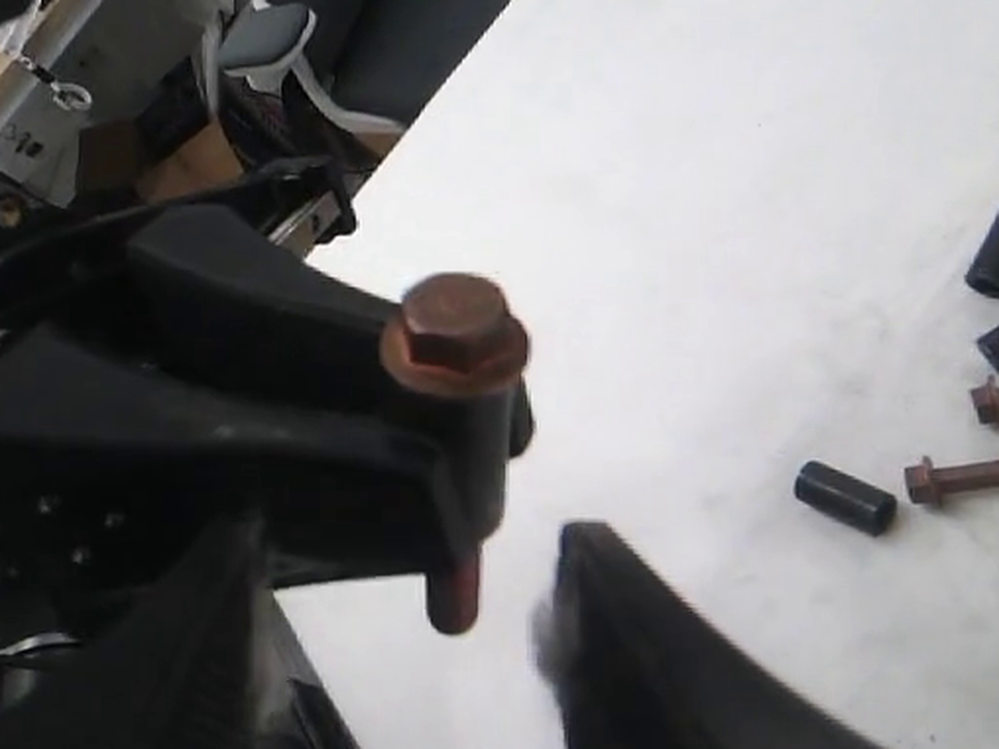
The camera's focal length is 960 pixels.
- How much jaw opening does the copper bolt at (457, 345) require?
- 0.8 inches or so.
